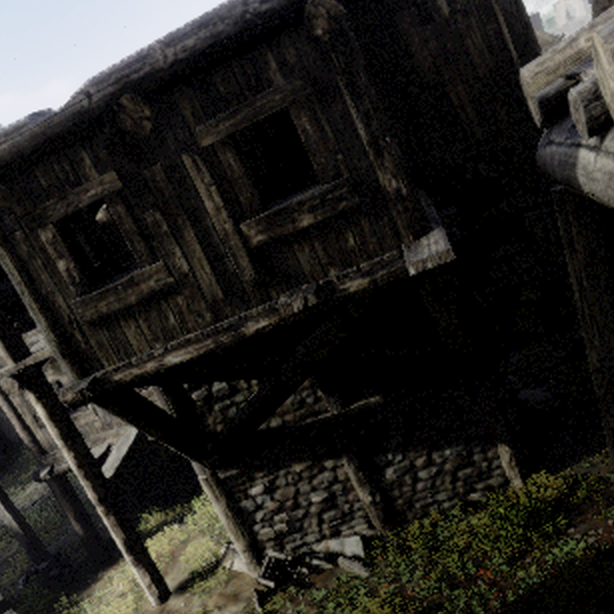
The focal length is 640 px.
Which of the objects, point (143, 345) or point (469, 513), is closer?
point (143, 345)

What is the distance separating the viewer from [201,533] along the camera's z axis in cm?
1422

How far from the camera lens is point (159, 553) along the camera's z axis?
14136 millimetres

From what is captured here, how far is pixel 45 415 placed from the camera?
1087 cm

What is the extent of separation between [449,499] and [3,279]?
9010mm

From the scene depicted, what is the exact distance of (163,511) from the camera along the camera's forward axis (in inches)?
634

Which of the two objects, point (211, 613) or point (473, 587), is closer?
point (473, 587)

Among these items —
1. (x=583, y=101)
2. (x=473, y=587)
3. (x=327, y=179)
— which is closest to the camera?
(x=583, y=101)

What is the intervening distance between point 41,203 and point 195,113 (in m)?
2.13

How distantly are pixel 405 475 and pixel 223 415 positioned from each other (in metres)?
3.24

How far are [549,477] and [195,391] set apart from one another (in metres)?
6.13

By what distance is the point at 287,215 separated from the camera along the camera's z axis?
23.9 feet

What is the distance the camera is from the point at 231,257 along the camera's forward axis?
24.5 ft

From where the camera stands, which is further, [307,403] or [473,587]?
[307,403]

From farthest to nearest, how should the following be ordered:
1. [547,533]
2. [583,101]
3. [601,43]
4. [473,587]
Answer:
1. [547,533]
2. [473,587]
3. [583,101]
4. [601,43]

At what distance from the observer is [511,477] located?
34.5 feet

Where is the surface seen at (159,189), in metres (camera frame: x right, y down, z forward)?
(-1.69, -1.30, 7.39)

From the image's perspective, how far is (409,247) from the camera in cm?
719

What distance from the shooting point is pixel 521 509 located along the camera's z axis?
9.15 meters

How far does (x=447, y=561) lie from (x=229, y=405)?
4215mm

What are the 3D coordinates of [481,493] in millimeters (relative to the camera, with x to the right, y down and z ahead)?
(2940, 3190, 10654)

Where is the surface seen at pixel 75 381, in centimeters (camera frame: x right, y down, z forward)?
(-299, 98, 812)

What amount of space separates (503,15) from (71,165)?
19.1 ft
